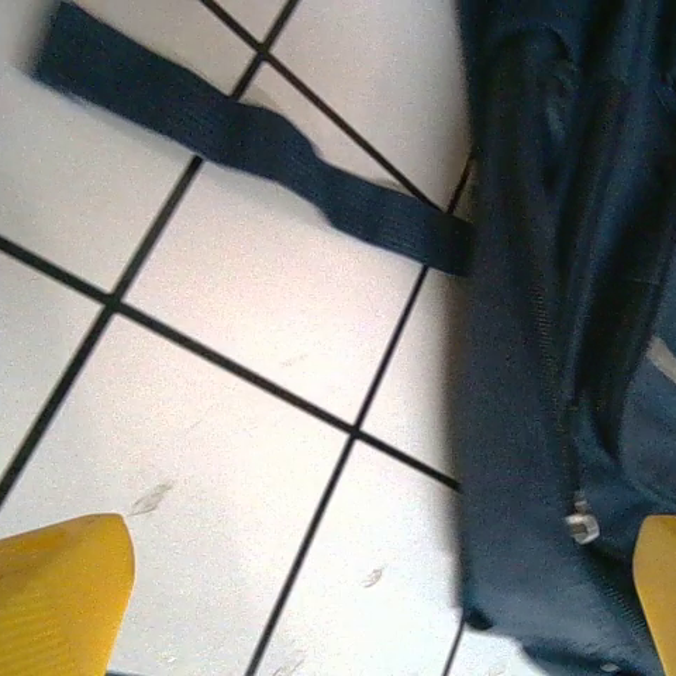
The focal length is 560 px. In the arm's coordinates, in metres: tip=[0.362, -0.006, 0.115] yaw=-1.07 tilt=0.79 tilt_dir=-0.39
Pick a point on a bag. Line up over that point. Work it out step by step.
Bag: pixel (596, 303)
Spot straight below the gripper: (174, 449)
Error right in the picture ≈ 0.152 m
Error up in the picture ≈ 0.051 m
Picture right, in the arm's axes = (cos(yaw), sin(yaw)) = (cos(-1.07), sin(-1.07)) = (0.480, -0.877)
Picture up, in the arm's axes = (-sin(yaw), cos(yaw)) = (0.877, 0.480)
Move = error right × picture right + error up × picture up = 0.152 × (0.480, -0.877) + 0.051 × (0.877, 0.480) = (0.118, -0.109) m
Target = tip + move = (0.362, -0.006) + (0.118, -0.109) = (0.480, -0.115) m
Distance to move = √(0.118² + (-0.109)²) = 0.161 m
Lined up before the move (within 0.02 m)? 0.161 ≥ 0.02, so no
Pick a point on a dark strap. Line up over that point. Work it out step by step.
Dark strap: pixel (89, 62)
Spot straight below the gripper: (174, 449)
Error right in the picture ≈ -0.026 m
Error up in the picture ≈ 0.115 m
Picture right, in the arm's axes = (cos(yaw), sin(yaw)) = (cos(-1.07), sin(-1.07)) = (0.480, -0.877)
Picture up, in the arm's axes = (-sin(yaw), cos(yaw)) = (0.877, 0.480)
Move = error right × picture right + error up × picture up = -0.026 × (0.480, -0.877) + 0.115 × (0.877, 0.480) = (0.088, 0.078) m
Target = tip + move = (0.362, -0.006) + (0.088, 0.078) = (0.450, 0.072) m
Distance to move = √(0.088² + 0.078²) = 0.118 m
Lined up before the move (within 0.02 m)? 0.118 ≥ 0.02, so no
